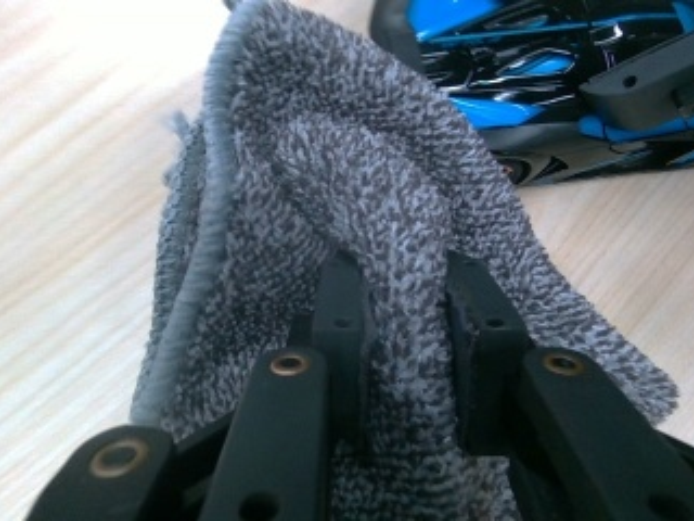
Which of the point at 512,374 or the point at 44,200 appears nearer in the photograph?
the point at 512,374

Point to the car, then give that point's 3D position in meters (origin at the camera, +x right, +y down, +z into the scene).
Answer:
(588, 74), at (0.068, -0.052, 0.130)

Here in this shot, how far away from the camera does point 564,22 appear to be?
0.435ft

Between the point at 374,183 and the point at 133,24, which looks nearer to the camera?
the point at 374,183

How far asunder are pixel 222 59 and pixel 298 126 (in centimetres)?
1.8

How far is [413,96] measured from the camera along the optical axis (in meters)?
0.096

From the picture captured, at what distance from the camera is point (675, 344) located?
5.48 inches

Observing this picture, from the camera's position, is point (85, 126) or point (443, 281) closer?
point (443, 281)

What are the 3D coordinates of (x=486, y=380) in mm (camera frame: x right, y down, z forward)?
(21, 18, 71)

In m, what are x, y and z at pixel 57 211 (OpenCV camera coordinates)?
(-0.091, -0.015, 0.148)

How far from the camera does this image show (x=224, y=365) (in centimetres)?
9.1

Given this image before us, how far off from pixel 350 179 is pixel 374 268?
0.018 metres

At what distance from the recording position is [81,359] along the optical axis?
5.30 inches

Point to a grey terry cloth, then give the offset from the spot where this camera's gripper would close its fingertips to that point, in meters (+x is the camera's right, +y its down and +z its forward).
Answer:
(350, 185), offset (-0.011, -0.022, -0.024)

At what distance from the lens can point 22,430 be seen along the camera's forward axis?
128 mm

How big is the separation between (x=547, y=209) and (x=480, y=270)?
0.078 m

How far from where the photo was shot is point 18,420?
0.424 ft

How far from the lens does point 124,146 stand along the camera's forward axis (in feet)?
0.509

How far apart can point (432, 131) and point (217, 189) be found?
0.045m
